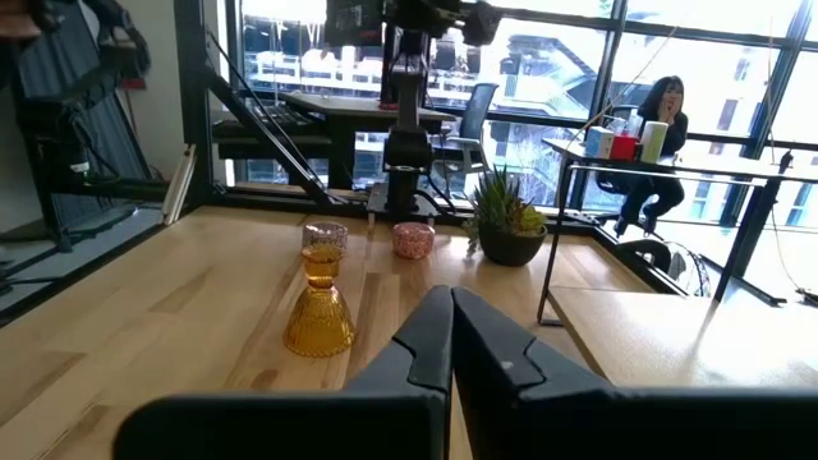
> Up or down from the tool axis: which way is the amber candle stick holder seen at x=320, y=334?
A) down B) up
A) down
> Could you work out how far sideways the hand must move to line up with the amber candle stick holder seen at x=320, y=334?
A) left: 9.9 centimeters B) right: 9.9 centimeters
A) left: 9.9 centimeters
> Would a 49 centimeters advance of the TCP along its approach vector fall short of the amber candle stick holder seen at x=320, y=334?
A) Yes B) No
B) No
